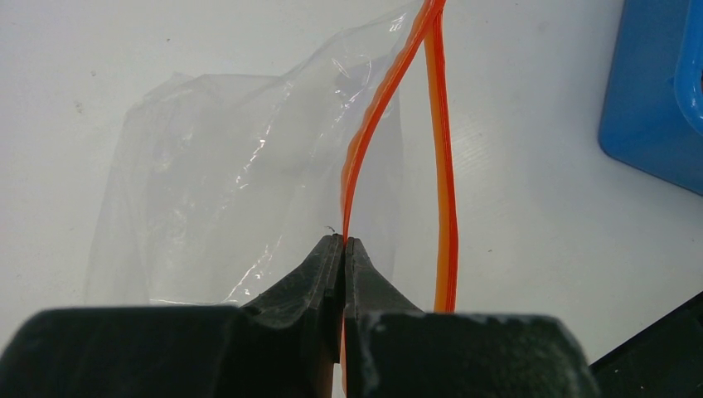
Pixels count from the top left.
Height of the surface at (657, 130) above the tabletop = 8 cm.
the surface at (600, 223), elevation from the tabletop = 0 cm.
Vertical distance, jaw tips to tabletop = 19 cm.
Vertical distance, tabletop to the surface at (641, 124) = 7 cm.
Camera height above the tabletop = 34 cm.
